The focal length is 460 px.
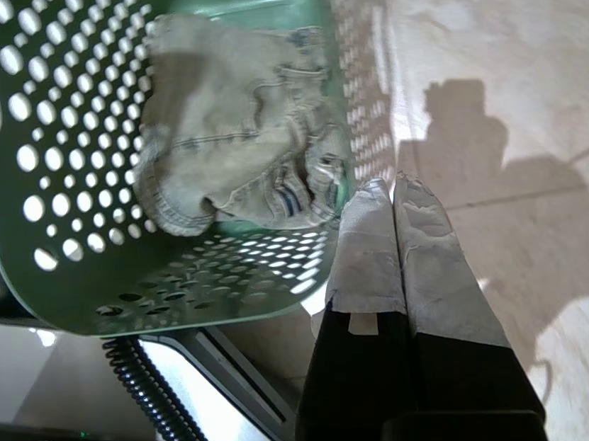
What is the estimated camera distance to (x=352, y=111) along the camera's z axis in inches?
23.37

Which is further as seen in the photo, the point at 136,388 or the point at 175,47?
the point at 175,47

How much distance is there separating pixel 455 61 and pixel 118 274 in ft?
1.51

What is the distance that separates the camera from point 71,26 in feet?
1.45

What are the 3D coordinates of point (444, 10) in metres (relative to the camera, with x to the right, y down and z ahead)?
(0.191, -0.269, 0.557)

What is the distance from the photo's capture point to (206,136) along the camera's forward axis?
19.27 inches

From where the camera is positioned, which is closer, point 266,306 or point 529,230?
point 266,306

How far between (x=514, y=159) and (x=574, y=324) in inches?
9.09

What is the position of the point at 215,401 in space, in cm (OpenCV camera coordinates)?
(-6.4, 15.1, 39.7)

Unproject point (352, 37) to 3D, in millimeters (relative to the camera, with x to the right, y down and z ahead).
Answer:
(77, -242, 591)

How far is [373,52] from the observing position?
583 mm

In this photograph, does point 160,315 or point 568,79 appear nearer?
point 160,315

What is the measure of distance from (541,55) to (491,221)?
22.0 centimetres

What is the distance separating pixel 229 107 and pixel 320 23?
0.574 ft

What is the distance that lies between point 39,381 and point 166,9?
0.44 metres

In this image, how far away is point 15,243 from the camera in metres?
0.36

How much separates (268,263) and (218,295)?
0.06 m

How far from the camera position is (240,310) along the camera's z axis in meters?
0.33

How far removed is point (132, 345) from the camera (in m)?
0.39

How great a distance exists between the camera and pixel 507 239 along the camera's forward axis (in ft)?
1.85

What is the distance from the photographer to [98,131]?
466 millimetres
